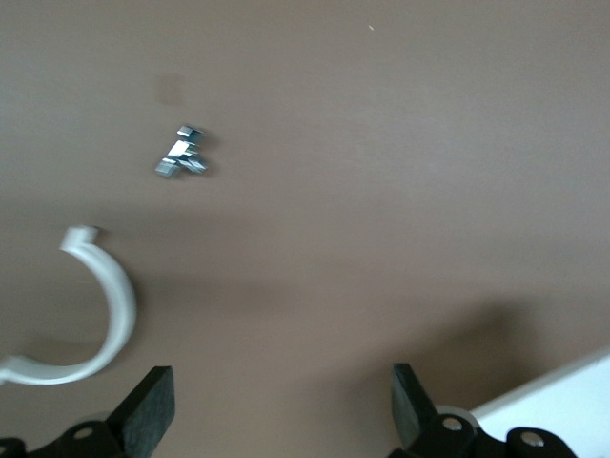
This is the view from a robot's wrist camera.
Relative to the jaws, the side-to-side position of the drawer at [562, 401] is 8.2 inches to the right.
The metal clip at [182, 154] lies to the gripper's left.
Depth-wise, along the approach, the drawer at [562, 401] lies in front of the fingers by 4.5 inches.
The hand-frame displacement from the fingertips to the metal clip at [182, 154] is 4.5 inches to the left, 4.8 inches up and 8.3 inches forward.
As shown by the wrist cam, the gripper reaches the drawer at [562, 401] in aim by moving down.
